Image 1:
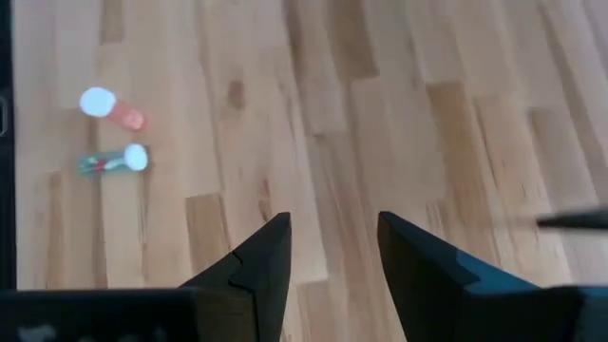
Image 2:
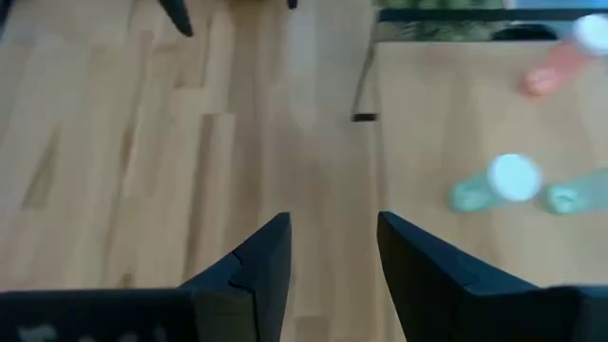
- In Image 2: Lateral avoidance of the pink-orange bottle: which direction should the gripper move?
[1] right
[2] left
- [2]
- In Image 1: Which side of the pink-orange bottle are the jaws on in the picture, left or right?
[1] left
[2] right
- [2]
